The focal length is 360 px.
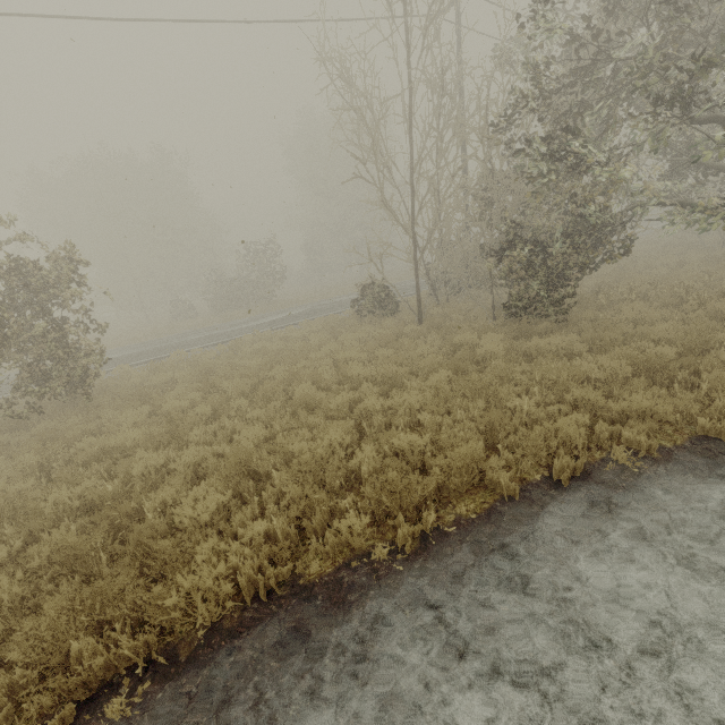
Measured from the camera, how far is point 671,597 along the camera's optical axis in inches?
134

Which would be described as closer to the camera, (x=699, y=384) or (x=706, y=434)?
(x=706, y=434)

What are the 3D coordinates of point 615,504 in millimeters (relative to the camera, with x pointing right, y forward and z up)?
(3105, 4445, -1743)

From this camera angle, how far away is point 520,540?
420cm

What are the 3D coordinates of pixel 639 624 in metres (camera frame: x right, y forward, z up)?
(2.47, 3.23, -2.34)

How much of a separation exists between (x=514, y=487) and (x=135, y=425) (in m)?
8.28

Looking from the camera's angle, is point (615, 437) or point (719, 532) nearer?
point (719, 532)

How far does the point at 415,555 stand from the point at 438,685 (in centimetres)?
124

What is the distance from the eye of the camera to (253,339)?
16484mm

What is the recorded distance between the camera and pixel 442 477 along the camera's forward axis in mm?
4680

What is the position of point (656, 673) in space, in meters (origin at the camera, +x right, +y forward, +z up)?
(2.35, 2.90, -2.49)

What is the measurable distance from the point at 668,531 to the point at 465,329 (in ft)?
25.9

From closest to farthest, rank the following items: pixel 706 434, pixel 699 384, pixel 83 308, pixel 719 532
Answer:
pixel 719 532 → pixel 706 434 → pixel 699 384 → pixel 83 308

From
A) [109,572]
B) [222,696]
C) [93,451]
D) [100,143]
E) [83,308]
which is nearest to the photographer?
[222,696]

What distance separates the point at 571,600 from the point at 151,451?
6.65m

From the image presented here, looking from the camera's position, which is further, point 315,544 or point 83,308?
point 83,308

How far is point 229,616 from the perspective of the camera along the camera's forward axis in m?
3.83

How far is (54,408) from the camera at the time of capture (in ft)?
34.1

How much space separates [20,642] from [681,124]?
44.4ft

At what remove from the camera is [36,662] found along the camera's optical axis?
3.53 meters

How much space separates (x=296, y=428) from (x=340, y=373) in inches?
93.1

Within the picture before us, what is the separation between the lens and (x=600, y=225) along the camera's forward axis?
35.5 ft

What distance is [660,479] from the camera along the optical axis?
4703 millimetres
